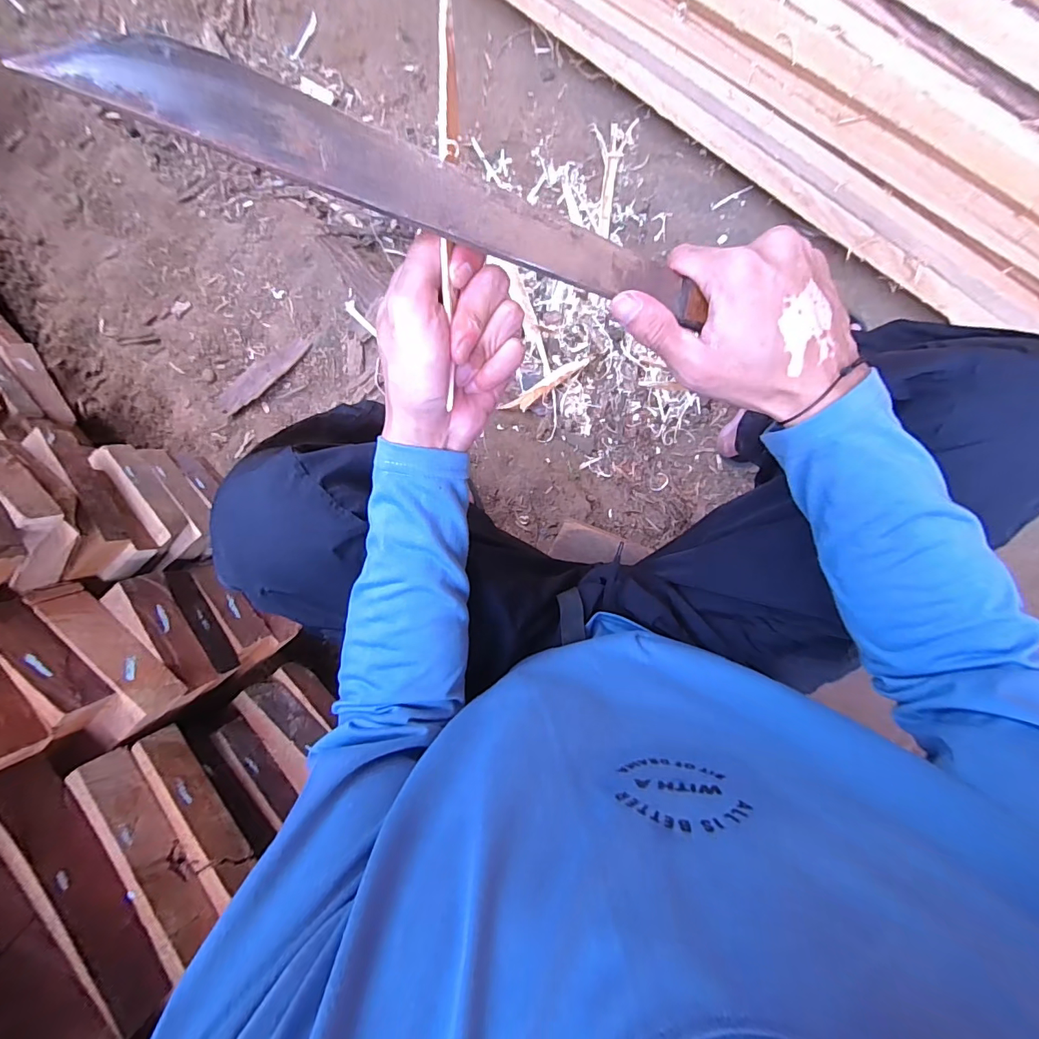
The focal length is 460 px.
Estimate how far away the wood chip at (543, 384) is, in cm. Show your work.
Edge pixels: (509, 410), (588, 358)
Physical size ≈ 16.6 cm
Size in pixels = √((588 − 509)² + (410 − 358)²) = 95 px
Depth = focal length × physical size ÷ size in pixels = 460 × 16.6 ÷ 95 = 80.4 cm
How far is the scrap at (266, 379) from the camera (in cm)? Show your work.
Edge pixels: (221, 411), (305, 339)
Physical size ≈ 19.8 cm
Size in pixels = √((305 − 221)² + (411 − 339)²) = 111 px
Depth = focal length × physical size ÷ size in pixels = 460 × 19.8 ÷ 111 = 82.1 cm
